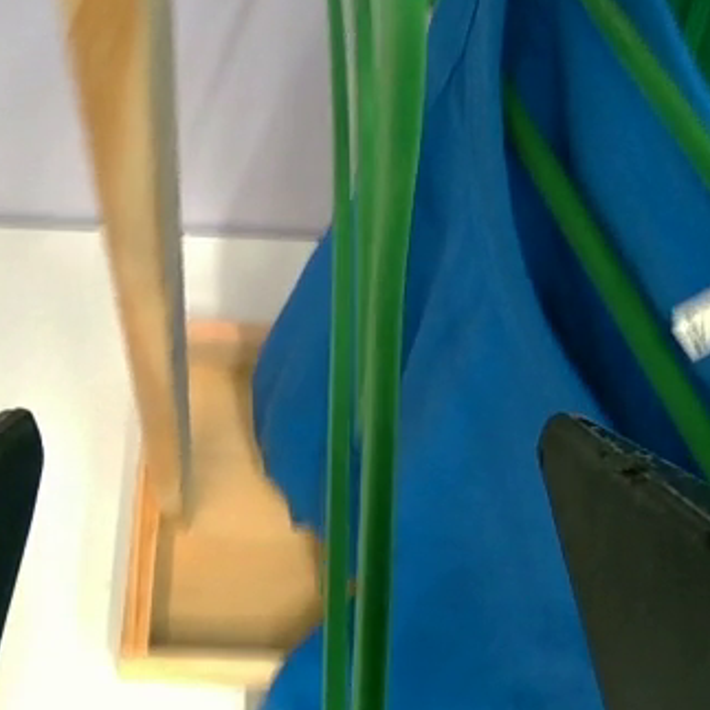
**Question:** How far does the hand have to reach forward to get level with the cloth at (513, 346)?
[A] 0.179 m [B] 0.279 m [C] 0.115 m [D] 0.074 m
**Answer:** [C] 0.115 m

**Question:** Give the lateral move that would center the gripper on the cloth at (513, 346).
[A] left: 0.076 m [B] right: 0.076 m
**Answer:** [B] right: 0.076 m

